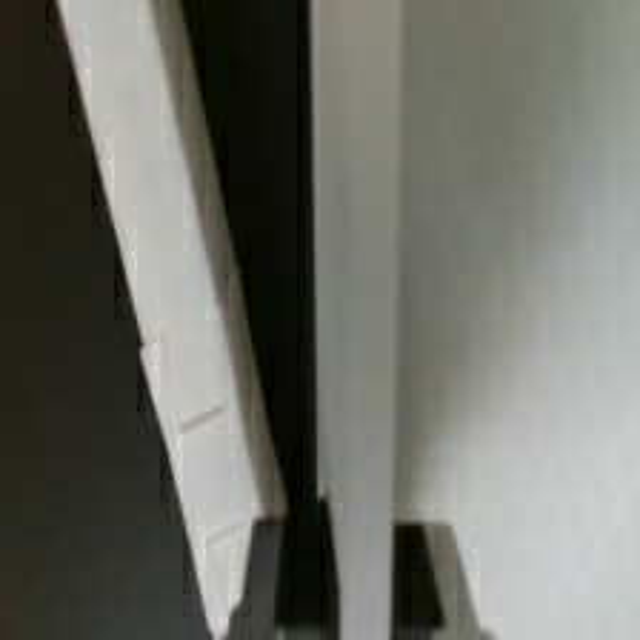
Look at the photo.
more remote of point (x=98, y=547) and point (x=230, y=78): Point (x=98, y=547)
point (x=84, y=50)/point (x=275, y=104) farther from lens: Point (x=275, y=104)
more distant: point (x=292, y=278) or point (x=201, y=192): Point (x=292, y=278)
